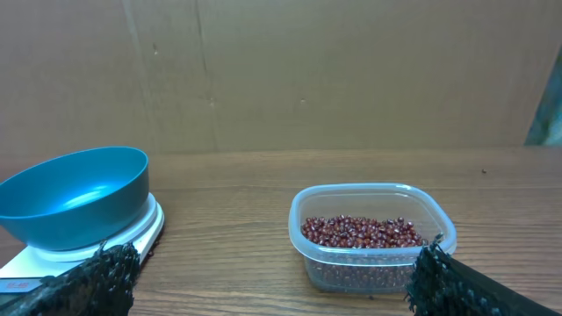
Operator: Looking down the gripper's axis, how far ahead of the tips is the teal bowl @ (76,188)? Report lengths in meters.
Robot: Approximately 0.275 meters
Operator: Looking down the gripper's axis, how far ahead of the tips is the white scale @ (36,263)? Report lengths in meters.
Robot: Approximately 0.170 meters
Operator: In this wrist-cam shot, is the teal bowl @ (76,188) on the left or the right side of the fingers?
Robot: Left
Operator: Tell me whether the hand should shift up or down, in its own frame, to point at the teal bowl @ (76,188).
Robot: Down
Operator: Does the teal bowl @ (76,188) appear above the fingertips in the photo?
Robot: Yes
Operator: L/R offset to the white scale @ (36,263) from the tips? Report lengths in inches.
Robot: 11.0 inches left
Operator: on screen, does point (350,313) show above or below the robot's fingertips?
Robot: Below
